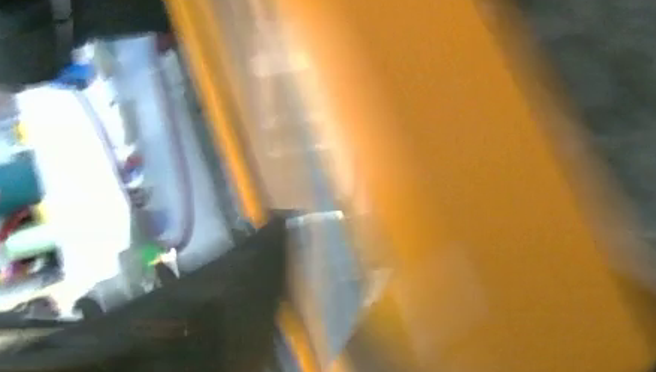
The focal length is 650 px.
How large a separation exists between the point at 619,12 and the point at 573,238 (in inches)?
2.99

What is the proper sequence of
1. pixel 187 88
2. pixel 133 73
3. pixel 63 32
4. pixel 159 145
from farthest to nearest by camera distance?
pixel 133 73 > pixel 159 145 > pixel 187 88 > pixel 63 32

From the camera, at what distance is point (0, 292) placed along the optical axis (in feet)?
8.233

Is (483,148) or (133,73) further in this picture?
(133,73)

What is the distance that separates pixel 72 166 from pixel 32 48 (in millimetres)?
2248

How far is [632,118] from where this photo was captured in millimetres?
134

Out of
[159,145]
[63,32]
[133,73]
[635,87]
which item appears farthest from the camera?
[133,73]

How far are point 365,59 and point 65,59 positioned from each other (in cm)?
45.2

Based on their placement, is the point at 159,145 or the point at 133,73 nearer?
the point at 159,145

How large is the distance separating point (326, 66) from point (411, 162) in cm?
1.8

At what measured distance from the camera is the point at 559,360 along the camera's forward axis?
0.252 feet

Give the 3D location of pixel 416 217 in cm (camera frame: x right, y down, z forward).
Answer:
(1.1, 0.4, 8.2)

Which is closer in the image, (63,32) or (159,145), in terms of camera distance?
(63,32)

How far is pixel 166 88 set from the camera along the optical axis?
24.99 inches

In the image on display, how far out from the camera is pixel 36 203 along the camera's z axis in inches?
100.61

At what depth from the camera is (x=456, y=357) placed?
80mm

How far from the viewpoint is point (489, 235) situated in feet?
0.264

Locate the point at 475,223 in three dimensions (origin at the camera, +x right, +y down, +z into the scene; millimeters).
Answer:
(19, 5, 81)

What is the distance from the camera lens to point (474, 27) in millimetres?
87

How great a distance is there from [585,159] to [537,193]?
0.080 m

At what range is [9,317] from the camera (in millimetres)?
1101

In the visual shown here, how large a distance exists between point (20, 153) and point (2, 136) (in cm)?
12.5

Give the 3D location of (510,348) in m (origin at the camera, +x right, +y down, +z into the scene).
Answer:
(0.022, 0.020, 0.078)
